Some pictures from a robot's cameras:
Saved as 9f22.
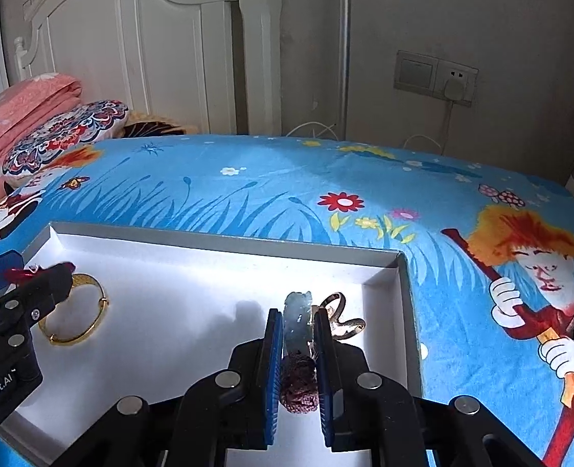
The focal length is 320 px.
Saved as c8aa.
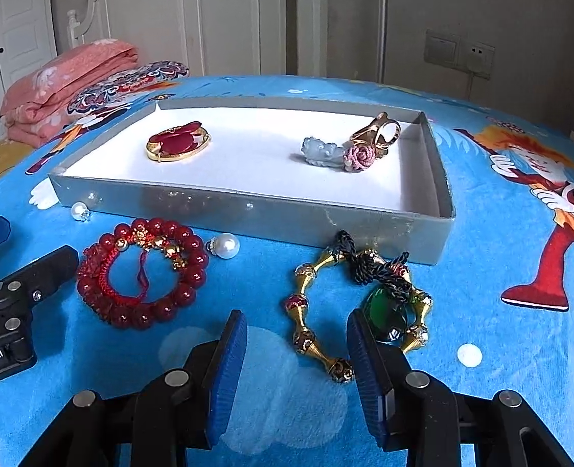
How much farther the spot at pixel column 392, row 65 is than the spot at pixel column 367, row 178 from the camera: 490 millimetres.
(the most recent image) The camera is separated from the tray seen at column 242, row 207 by 169 millimetres.
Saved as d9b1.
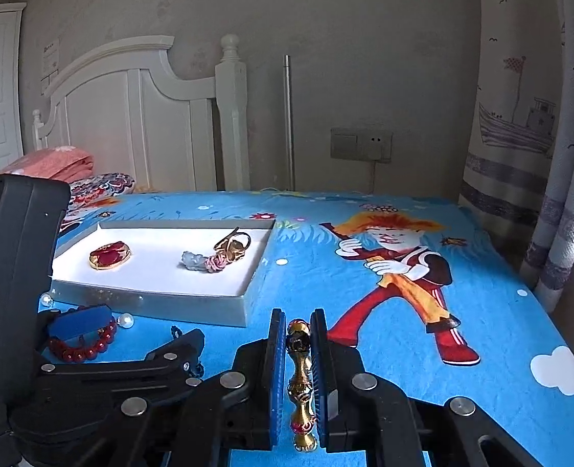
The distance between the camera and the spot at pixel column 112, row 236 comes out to 433 millimetres.
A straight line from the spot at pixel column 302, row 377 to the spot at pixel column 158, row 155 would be 1158 millimetres long.
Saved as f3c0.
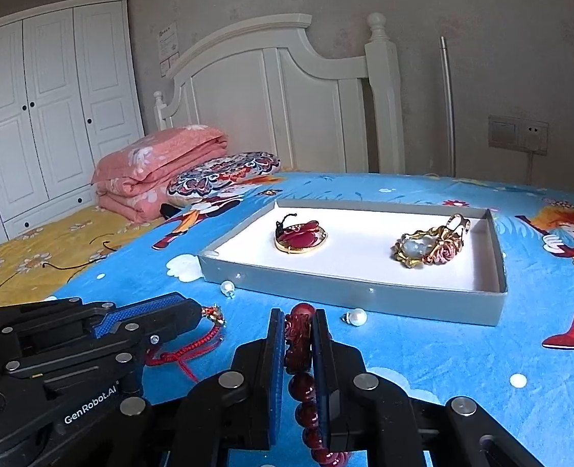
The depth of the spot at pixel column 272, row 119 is 1195 millimetres.
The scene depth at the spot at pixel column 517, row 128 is 649 millimetres.
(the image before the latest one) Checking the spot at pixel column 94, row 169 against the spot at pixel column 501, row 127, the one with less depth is the spot at pixel column 501, row 127.
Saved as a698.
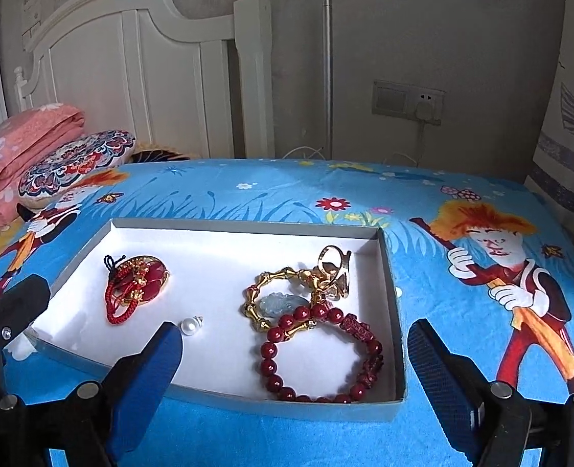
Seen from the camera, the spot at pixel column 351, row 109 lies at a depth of 759 millimetres.
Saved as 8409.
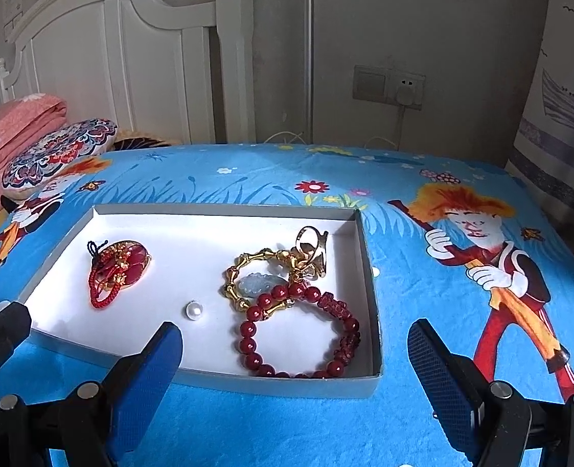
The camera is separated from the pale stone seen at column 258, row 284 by 244 millimetres.
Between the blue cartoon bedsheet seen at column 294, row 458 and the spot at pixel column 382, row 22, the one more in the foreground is the blue cartoon bedsheet seen at column 294, row 458.
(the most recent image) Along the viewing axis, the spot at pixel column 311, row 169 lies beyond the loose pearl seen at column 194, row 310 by 202 millimetres.
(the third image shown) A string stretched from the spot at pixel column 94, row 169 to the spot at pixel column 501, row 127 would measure 1552 millimetres.
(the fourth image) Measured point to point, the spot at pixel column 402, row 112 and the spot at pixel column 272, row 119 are 524 millimetres apart.
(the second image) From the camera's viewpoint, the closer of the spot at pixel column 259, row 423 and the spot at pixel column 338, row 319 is the spot at pixel column 259, row 423.
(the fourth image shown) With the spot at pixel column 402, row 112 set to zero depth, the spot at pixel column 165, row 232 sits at -364 millimetres.
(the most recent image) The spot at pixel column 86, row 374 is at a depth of 187 millimetres.
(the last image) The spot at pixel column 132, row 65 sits 817 millimetres from the camera.
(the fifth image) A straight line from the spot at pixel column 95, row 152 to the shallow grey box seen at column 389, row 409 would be 825 millimetres long.
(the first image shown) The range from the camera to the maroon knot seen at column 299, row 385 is 100 millimetres.
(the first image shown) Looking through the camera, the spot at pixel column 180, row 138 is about 411 millimetres away.
